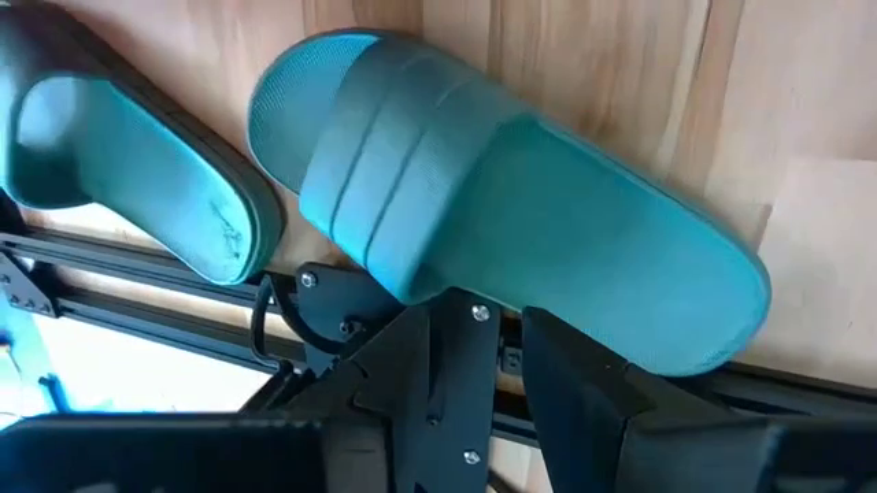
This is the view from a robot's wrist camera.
(1) Guess how far the green slide at pixel (x=436, y=185) is from the lens.
Solution: Maybe 18 centimeters.
(2) Please, the length of the green slide at pixel (x=436, y=185)?
Solution: Best guess, 26 centimeters.
